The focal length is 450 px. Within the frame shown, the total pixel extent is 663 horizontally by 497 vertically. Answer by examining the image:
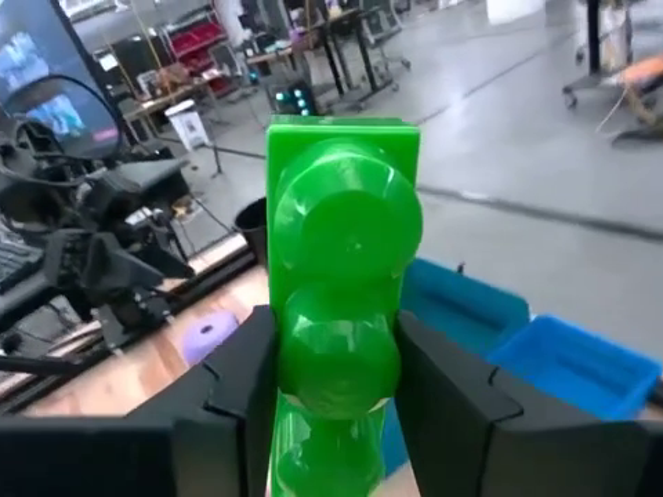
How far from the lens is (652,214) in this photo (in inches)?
81.45

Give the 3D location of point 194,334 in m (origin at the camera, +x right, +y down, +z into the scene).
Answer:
(-0.190, 0.119, 0.604)

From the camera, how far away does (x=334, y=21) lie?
4586 mm

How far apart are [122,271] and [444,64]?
18.143ft

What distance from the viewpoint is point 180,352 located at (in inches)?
28.35

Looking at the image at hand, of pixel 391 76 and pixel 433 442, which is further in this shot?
pixel 391 76

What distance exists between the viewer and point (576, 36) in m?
4.629

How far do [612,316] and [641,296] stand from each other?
148mm

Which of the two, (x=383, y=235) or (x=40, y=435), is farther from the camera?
(x=383, y=235)

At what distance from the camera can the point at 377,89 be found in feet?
16.365

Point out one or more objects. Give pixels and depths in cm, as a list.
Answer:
- green brick (343, 262): 8.7 cm

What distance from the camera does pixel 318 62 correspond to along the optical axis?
4.780m

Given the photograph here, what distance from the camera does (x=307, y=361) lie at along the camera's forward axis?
89 mm

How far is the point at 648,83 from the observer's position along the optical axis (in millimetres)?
2927

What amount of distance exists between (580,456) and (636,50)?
4.222 meters

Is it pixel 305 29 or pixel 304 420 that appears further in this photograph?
pixel 305 29

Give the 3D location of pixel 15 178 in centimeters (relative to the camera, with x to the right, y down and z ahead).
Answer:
(-32.1, -7.1, 42.7)

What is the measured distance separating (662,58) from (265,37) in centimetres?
335.0
